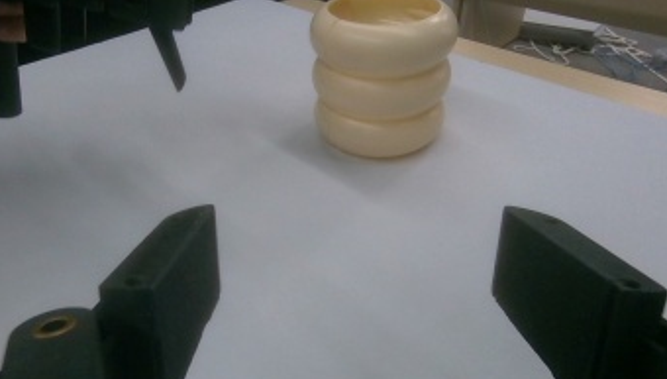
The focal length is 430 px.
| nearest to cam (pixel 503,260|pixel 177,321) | pixel 177,321 |
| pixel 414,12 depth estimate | 33.6 centimeters |
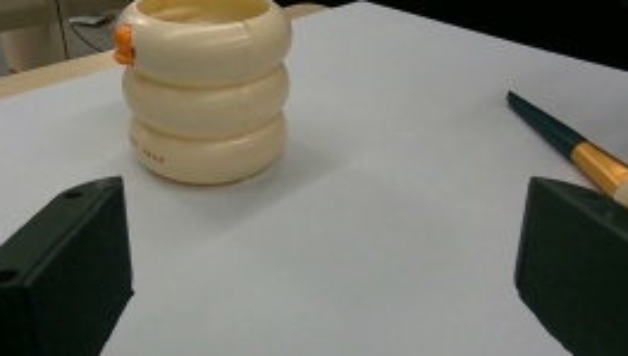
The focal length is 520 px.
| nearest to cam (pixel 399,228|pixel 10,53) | pixel 399,228 |
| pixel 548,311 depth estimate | 9.7 centimeters |
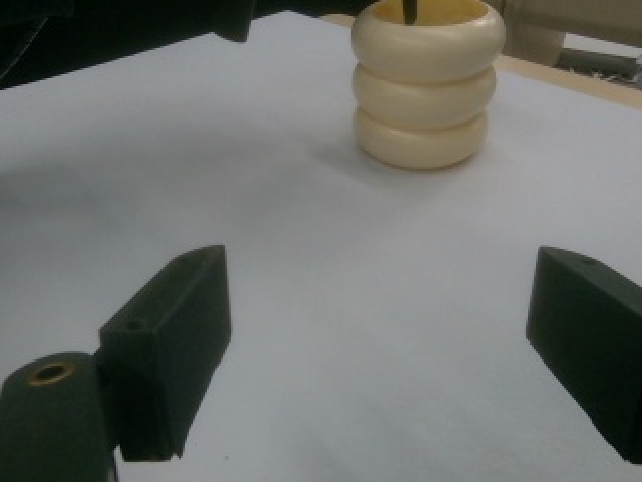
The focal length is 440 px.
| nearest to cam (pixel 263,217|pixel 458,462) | pixel 458,462 |
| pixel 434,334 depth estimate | 21.8 centimeters |
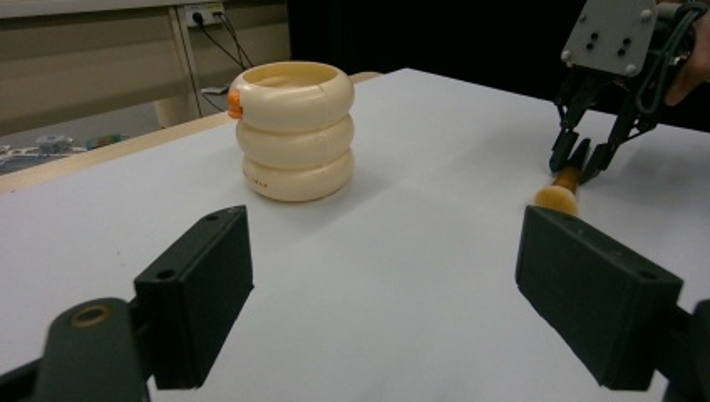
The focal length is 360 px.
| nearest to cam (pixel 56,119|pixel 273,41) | pixel 56,119 |
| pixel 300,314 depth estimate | 22.1 centimeters |
